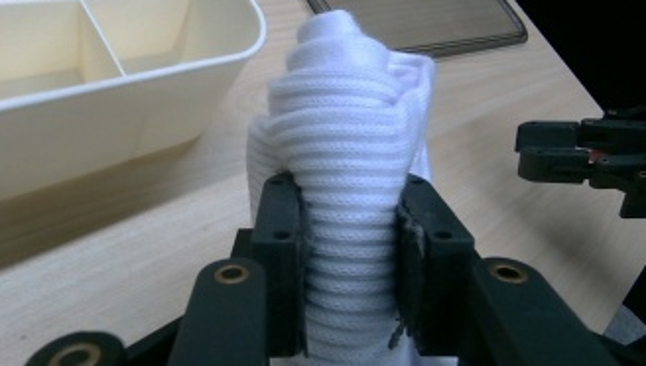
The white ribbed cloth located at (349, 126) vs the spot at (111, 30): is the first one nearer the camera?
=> Yes
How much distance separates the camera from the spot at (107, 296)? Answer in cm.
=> The spot at (107, 296) sits about 18.0 cm away.
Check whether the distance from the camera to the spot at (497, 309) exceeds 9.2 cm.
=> No
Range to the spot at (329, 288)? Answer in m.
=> It's roughly 0.094 m from the lens.
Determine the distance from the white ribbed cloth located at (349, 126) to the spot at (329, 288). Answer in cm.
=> Around 3.5 cm.
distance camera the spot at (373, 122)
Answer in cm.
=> Around 9.4 cm.
